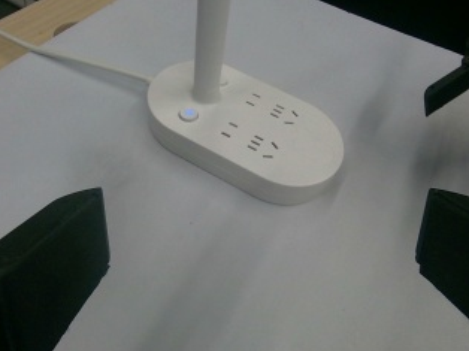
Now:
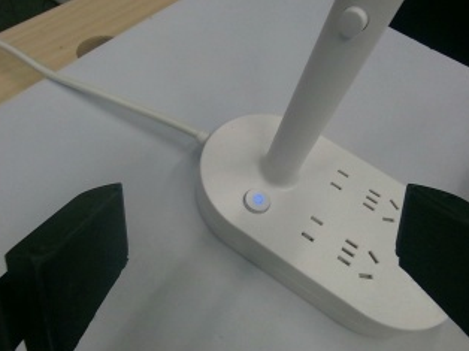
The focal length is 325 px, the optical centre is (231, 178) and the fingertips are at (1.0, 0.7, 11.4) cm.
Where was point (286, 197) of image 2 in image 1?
[210, 111]
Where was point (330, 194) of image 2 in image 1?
[245, 108]
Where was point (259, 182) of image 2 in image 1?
[190, 102]
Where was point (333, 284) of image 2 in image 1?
[245, 162]
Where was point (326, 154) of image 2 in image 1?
[243, 83]
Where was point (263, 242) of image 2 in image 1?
[192, 139]
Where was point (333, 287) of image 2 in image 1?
[243, 163]
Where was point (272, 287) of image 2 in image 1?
[203, 176]
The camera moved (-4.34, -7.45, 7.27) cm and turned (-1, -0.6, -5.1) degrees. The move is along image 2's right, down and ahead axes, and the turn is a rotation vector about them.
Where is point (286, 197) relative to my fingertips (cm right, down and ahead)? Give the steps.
In image 1: (210, 111)
Lens distortion: small
Corrected for the turn = (210, 111) rotated by (1, 0.6, 5.1) degrees = (220, 104)
Shift in y = 104 - 197 = -93 px
Pixels from centre = 104 - 178 = -74 px
Depth = (focal length * move down - pixels from centre * move ahead) / shift = (325 * (-7.45) - (-74) * 7.27) / (-93) = (-2421.25 - (-537.98)) / (-93) = -1883.27 / (-93) = 20.3 cm
Right of the camera = (x - centre x) * depth / focal length = (286 - 231) * 20.3 / 325 = 3.4 cm
Down from the camera = (y - centre y) * depth / focal length = (197 - 178) * 20.3 / 325 = 1.2 cm
Offset = (right, down, depth) - fingertips = (3.4, 1.2, 20.3) - (1.0, 0.7, 11.4) = (2.4, 0.5, 8.9) cm
Between the fingers? no
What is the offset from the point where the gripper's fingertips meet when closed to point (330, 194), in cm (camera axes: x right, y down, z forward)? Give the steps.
In image 1: (245, 108)
Lens distortion: small
Corrected for the turn = (245, 108) rotated by (1, 0.6, 5.1) degrees = (255, 104)
Shift in y = 104 - 194 = -90 px
Pixels from centre = 104 - 178 = -74 px
Depth = (focal length * move down - pixels from centre * move ahead) / shift = (325 * (-7.45) - (-74) * 7.27) / (-90) = (-2421.25 - (-537.98)) / (-90) = -1883.27 / (-90) = 20.9 cm
Right of the camera = (x - centre x) * depth / focal length = (330 - 231) * 20.9 / 325 = 6.4 cm
Down from the camera = (y - centre y) * depth / focal length = (194 - 178) * 20.9 / 325 = 1.0 cm
Offset = (right, down, depth) - fingertips = (6.4, 1.0, 20.9) - (1.0, 0.7, 11.4) = (5.4, 0.3, 9.5) cm
Between the fingers? no
